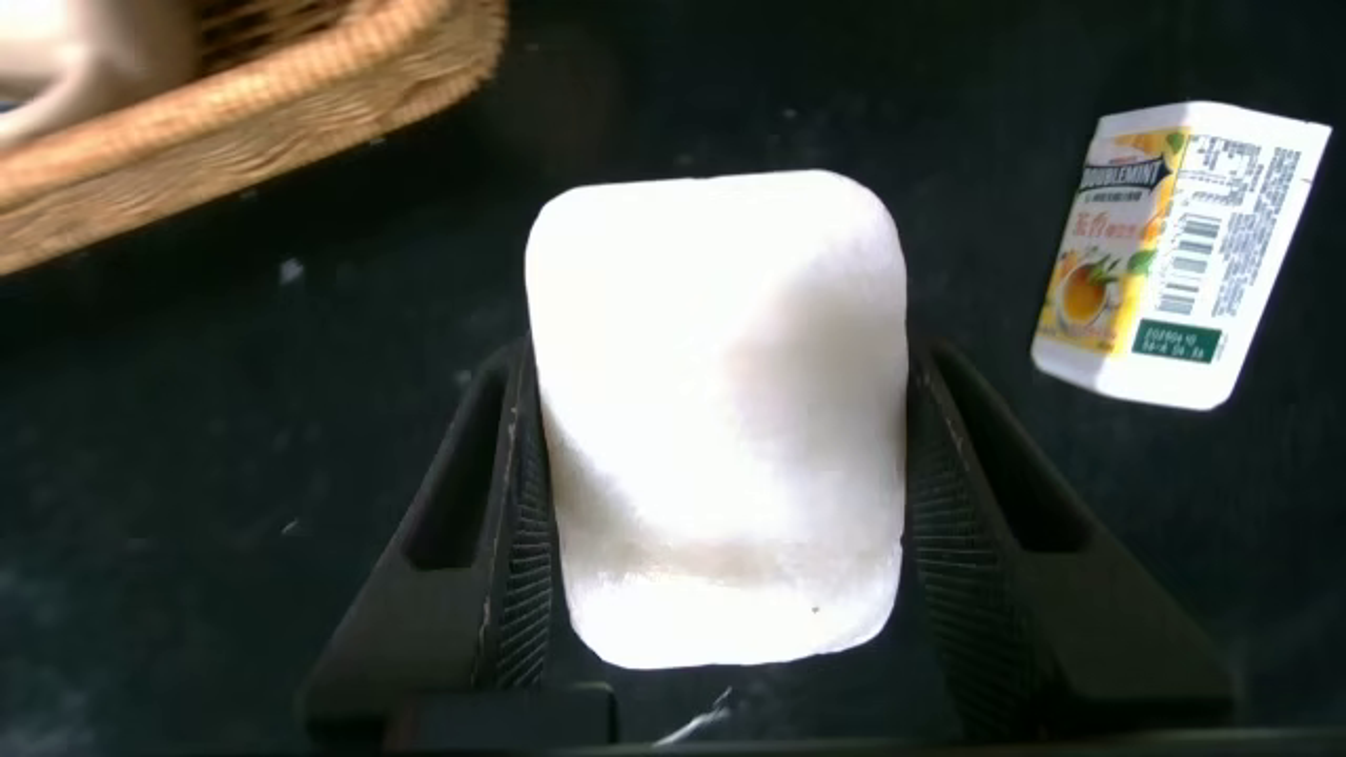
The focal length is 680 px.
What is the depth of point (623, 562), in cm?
11.4
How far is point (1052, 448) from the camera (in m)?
0.232
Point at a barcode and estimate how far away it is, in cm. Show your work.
Position in the image: (1199, 228)
Edges: (1173, 312), (1202, 217)
Size in the image = sqrt((1202 - 1173)^2 + (312 - 217)^2) = 99 px
Actual size: about 2.6 cm
Depth = focal length * actual size / size in the image = 680 * 2.6 / 99 = 17.9 cm
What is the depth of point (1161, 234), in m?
0.180
